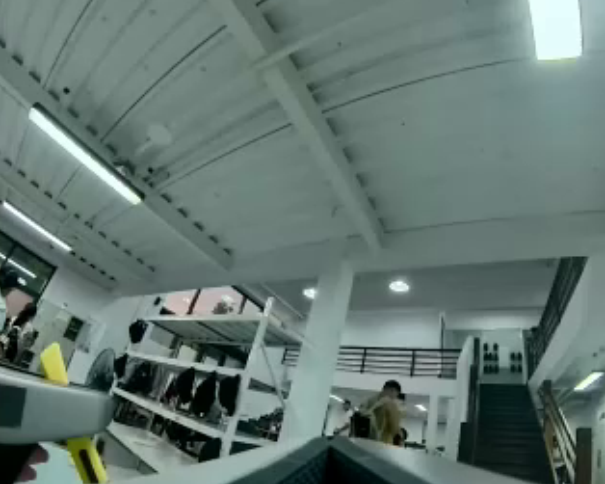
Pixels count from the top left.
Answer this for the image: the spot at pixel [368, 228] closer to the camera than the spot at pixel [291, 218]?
yes

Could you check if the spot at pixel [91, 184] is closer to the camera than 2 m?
no

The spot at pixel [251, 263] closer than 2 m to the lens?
no

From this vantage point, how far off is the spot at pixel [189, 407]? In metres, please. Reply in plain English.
It's about 1.96 m away.

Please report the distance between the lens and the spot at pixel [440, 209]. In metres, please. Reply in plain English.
Close to 2.16 m.

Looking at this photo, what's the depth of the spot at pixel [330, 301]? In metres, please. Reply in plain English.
It's about 2.38 m away.

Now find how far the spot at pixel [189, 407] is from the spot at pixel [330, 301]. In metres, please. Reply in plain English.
That's roughly 1.42 m.

